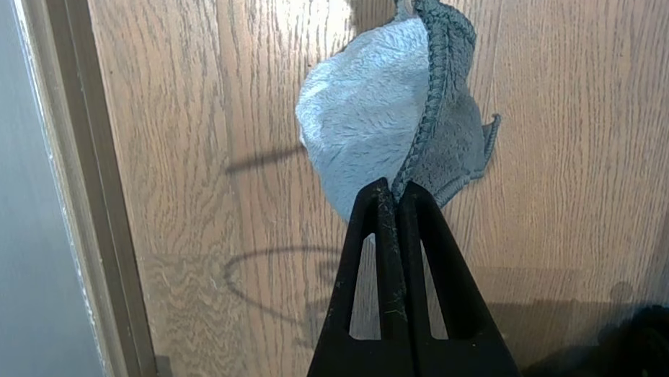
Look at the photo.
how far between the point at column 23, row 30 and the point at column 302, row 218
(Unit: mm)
About 299 millimetres.
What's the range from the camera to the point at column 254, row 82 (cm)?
About 47.6 centimetres.
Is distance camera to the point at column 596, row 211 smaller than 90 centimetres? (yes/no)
Yes.
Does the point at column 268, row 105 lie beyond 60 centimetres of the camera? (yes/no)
No.
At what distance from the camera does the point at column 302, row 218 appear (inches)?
About 20.8 inches.
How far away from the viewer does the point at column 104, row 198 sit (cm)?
About 49.8 centimetres.
